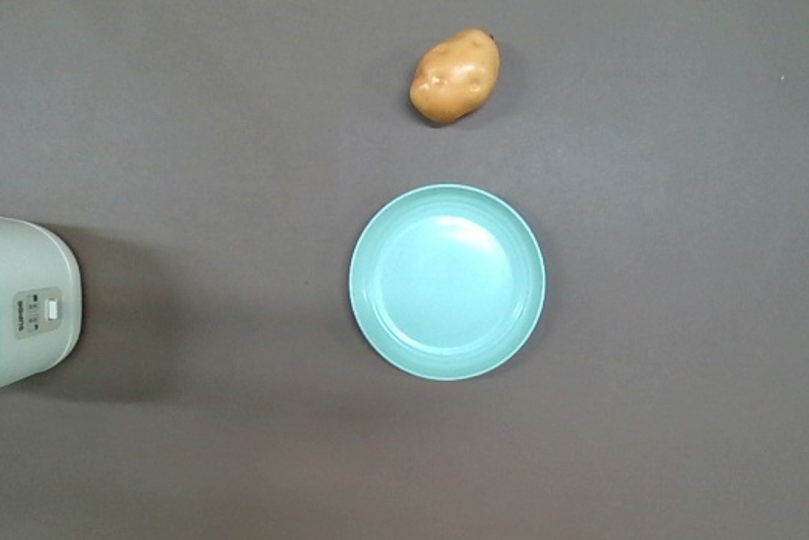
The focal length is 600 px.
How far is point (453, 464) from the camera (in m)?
0.667
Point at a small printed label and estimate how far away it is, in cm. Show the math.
Pixel: (31, 305)
Endpoints: (34, 289), (41, 332)
Size in pixels = √((41 − 34)² + (332 − 289)²) = 44 px
Actual size ≈ 4.1 cm
Depth = focal length × actual size ÷ size in pixels = 600 × 4.1 ÷ 44 = 55.9 cm
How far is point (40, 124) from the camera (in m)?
0.607
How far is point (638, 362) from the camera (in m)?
0.641
